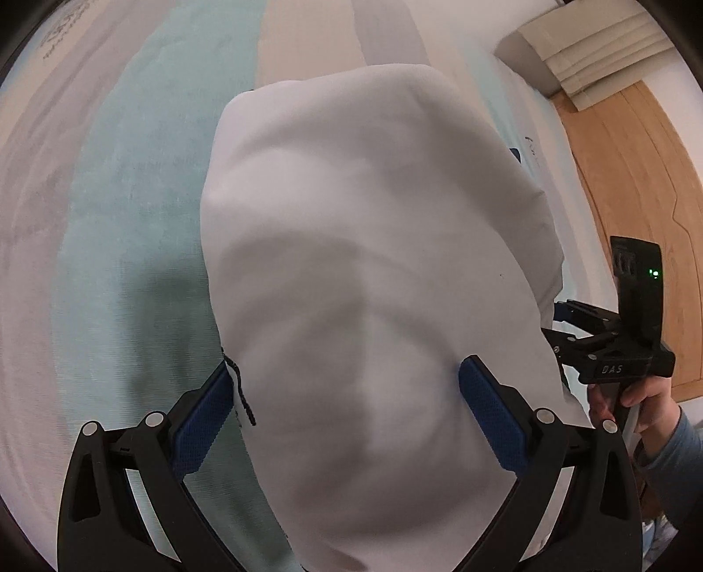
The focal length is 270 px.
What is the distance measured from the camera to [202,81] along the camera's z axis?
0.545 feet

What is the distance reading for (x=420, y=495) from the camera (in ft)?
0.294

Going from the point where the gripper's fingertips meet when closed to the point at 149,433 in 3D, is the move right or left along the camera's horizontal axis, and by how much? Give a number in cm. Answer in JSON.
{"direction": "left", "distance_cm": 5.6}

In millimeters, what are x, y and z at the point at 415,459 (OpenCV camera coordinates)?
(28, 67, 93)

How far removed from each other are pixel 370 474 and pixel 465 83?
0.606 metres

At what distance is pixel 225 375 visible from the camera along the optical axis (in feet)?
0.310

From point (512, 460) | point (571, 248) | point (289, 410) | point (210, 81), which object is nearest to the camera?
point (512, 460)

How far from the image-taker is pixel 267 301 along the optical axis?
92mm

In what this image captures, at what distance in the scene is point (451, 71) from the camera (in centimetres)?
36.7

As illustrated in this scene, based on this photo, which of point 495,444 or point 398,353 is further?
point 398,353

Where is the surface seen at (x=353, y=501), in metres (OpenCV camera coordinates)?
(0.003, 0.085, 0.086)

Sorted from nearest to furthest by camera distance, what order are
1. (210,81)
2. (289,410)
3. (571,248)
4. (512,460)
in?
(512,460)
(289,410)
(210,81)
(571,248)

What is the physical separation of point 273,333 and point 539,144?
0.799m

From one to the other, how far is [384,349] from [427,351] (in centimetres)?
2.0

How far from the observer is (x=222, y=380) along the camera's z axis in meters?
0.092

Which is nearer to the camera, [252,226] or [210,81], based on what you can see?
[252,226]

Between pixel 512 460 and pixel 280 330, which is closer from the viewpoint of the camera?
pixel 512 460

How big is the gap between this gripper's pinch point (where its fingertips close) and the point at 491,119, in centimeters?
52.8

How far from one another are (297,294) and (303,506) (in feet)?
0.285

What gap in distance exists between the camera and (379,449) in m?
0.091

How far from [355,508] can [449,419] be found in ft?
0.180

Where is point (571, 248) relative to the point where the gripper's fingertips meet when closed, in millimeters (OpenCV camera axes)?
(496, -131, 312)

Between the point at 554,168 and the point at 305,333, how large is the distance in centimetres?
80.7

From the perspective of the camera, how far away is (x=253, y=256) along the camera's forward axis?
93mm

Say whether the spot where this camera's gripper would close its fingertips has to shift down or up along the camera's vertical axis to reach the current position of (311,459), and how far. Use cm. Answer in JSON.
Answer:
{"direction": "down", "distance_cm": 2.8}

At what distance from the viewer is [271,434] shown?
9.0cm

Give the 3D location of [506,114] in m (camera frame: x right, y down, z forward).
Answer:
(0.366, -0.409, 0.446)
